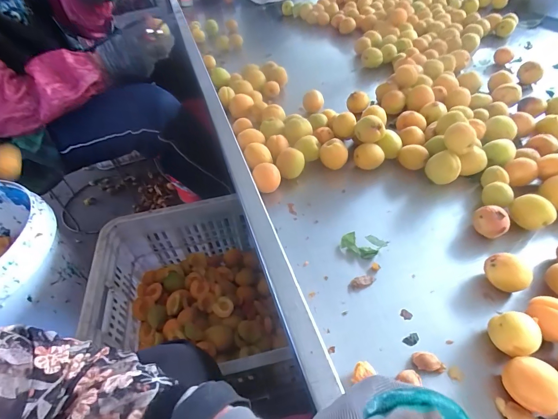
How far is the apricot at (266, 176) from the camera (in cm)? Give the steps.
Opposite edges: (266, 162), (266, 193)
Actual size ≈ 4.8 cm
Size in pixels = 193 − 162 = 31 px
Focal length ≈ 310 px
Distance = focal length × actual size ÷ size in pixels = 310 × 4.8 ÷ 31 = 48.0 cm
